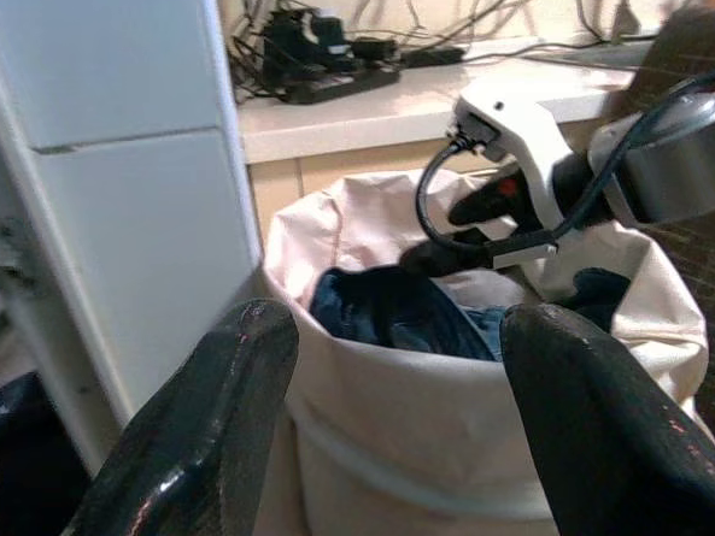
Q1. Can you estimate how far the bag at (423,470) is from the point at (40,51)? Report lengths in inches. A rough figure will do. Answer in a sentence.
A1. As the crow flies, the point at (40,51) to the bag at (423,470) is 13 inches.

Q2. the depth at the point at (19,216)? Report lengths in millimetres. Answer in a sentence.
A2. Along the camera's viewing axis, the point at (19,216) is 315 millimetres out.

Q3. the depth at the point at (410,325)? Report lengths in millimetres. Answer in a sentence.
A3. The depth of the point at (410,325) is 422 millimetres.

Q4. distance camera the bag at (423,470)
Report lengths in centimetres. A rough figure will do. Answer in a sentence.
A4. The bag at (423,470) has a depth from the camera of 31 centimetres.

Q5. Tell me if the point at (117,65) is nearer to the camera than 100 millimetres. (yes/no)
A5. No.

